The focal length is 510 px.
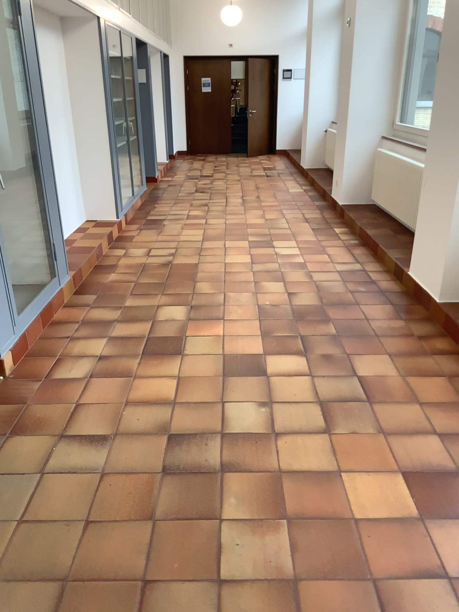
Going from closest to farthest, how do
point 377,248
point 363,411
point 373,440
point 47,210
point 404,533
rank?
point 404,533 → point 373,440 → point 363,411 → point 47,210 → point 377,248

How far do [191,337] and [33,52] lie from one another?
6.96 feet

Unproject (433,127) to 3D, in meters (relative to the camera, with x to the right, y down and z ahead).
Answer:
(1.45, -1.22, 3.59)

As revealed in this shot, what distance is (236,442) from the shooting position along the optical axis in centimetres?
229

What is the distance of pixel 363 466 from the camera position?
214 centimetres

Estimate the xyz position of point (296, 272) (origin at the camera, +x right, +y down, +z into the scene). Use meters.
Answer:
(0.59, -0.23, 4.39)

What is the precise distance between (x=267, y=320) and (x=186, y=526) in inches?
72.1

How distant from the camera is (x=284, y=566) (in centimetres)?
169

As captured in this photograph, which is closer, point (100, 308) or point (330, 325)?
point (330, 325)

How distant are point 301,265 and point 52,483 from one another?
9.97ft

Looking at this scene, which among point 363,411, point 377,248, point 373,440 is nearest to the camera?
point 373,440

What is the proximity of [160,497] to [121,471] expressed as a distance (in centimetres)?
23

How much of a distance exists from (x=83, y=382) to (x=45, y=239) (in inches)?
56.9

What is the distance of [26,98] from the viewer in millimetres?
3389

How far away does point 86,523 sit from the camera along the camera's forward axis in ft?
6.09

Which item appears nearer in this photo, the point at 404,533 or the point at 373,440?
the point at 404,533

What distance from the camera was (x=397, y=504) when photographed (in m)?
1.93

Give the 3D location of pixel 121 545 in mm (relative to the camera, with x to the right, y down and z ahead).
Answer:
(-372, 857, 1768)

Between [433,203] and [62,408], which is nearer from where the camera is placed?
[62,408]

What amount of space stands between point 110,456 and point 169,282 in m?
2.16

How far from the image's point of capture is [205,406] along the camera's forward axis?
8.38 ft

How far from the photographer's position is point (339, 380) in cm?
278

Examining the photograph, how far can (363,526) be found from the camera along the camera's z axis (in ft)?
6.04
